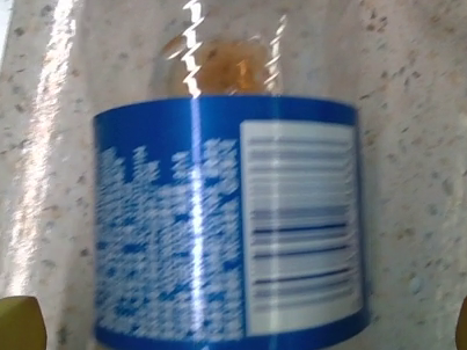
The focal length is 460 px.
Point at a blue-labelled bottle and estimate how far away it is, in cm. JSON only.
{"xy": [255, 345], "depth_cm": 6.9}
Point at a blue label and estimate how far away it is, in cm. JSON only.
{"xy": [230, 253], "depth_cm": 7.0}
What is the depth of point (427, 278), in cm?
13.2
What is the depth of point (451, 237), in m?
0.13
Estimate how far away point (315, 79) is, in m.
0.14
